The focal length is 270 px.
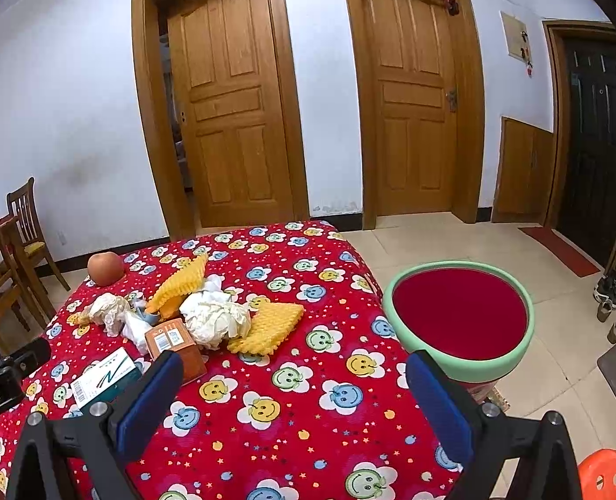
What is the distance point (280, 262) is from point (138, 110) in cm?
160.2

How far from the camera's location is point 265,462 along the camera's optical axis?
0.520 feet

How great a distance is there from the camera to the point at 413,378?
3.71 inches

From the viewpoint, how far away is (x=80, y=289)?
401 mm

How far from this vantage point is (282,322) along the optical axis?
27.6 centimetres

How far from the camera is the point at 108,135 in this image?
51.71 inches

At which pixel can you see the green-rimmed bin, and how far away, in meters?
(460, 317), 0.458 meters

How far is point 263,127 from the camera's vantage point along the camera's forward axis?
5.465 ft

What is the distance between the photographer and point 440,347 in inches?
19.41

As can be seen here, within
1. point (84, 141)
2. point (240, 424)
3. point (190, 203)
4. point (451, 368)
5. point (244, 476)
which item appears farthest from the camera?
point (190, 203)

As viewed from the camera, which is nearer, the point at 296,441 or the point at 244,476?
the point at 244,476

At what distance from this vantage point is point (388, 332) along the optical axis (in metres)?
0.280

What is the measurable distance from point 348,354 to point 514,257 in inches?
69.20

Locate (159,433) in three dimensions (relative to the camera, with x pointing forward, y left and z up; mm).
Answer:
(172, 131, -161)

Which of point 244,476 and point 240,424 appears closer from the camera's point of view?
point 244,476

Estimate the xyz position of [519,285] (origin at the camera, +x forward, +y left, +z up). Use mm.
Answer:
(331, -339, -46)

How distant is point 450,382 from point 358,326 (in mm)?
218

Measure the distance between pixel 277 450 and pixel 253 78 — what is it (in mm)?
1892
